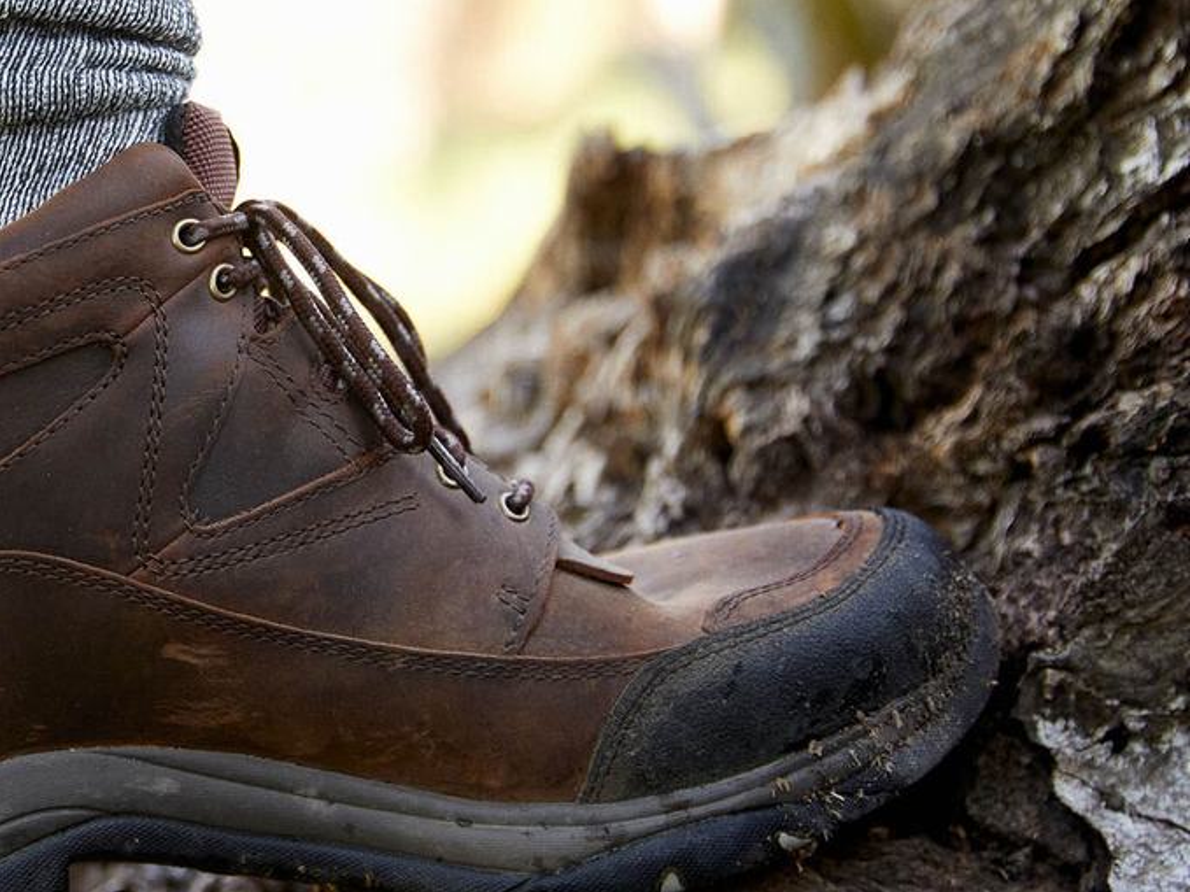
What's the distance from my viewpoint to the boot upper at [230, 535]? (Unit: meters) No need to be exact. around 0.53 meters
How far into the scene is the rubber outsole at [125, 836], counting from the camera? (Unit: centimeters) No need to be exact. around 53 centimeters
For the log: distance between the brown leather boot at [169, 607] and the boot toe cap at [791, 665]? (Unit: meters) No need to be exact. around 0.14 meters
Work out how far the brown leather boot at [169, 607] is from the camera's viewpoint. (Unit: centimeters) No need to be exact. around 53 centimeters
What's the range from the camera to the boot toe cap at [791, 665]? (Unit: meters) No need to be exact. around 0.55 meters
